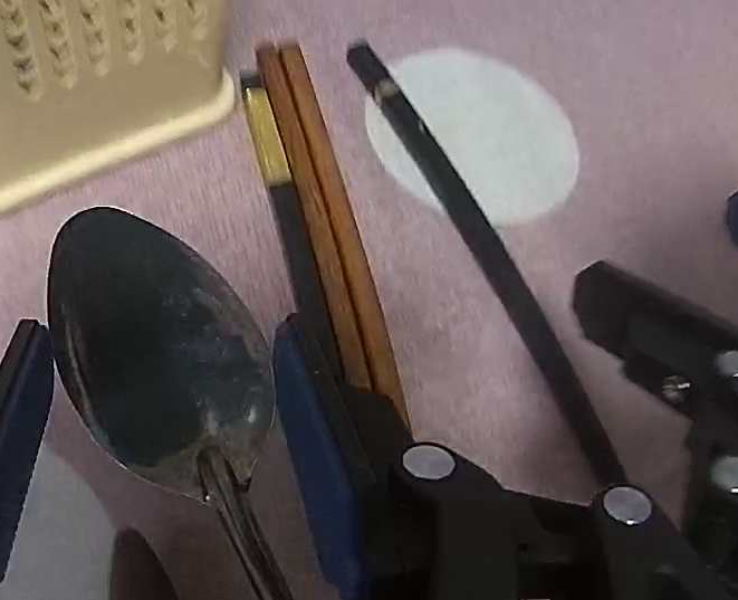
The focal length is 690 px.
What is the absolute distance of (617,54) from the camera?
24.5 cm

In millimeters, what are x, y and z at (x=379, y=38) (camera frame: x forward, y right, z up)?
(222, 6, 87)

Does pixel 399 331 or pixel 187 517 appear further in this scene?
pixel 399 331

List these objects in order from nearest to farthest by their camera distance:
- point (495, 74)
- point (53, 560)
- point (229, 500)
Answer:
point (229, 500) → point (53, 560) → point (495, 74)

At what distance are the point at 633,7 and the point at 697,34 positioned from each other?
34mm

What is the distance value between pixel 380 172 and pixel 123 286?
0.337 feet

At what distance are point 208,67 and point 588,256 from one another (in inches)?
4.83

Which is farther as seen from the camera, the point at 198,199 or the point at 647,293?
the point at 198,199

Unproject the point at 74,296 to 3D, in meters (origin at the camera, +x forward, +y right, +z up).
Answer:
(0.107, -0.048, 0.000)

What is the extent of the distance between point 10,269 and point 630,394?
0.17 metres

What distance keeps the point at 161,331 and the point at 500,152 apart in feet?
0.44

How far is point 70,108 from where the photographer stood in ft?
0.50

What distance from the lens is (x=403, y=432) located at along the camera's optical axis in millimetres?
92

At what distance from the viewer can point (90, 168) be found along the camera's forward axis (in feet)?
0.56

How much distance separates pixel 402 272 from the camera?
18.2cm

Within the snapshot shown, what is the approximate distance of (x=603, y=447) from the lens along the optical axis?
16.7 centimetres

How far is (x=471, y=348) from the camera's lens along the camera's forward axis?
0.18m

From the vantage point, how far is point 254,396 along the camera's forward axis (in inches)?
4.46

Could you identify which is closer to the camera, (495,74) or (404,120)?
(404,120)

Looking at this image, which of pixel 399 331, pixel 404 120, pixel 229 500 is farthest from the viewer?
pixel 404 120

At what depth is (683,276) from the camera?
20.1 cm

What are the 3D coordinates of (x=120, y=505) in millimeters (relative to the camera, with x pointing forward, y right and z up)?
(140, -51, -47)

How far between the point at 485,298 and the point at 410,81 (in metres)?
0.08
